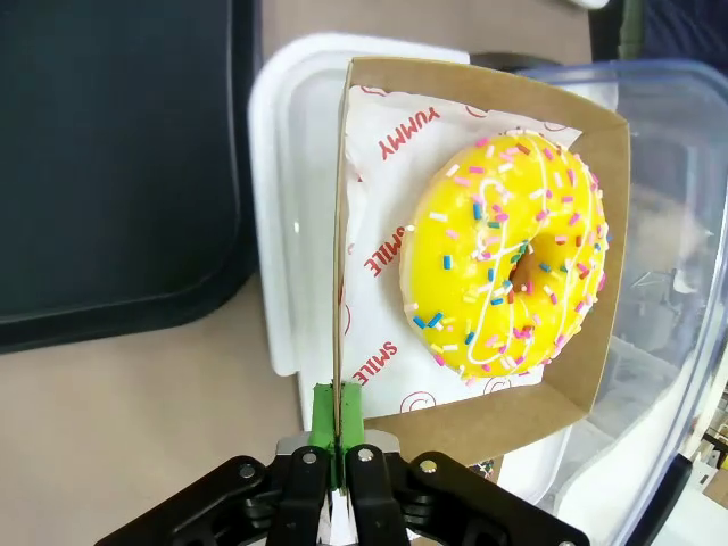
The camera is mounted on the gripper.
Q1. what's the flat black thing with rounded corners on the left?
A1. It looks like a black tray.

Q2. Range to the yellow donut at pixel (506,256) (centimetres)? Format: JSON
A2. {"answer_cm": 12.7}

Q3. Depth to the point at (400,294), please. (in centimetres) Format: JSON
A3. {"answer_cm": 15.3}

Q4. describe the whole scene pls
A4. A black gripper with green fingertips is pinching the side of an open cardboard box with a yellow frosted, sprinkled donut on printed white paper. The box is over a clear plastic container and a white plastic piece. A black tray sits to the left on a beige surface.

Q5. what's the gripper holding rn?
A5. the edge of a cardboard box

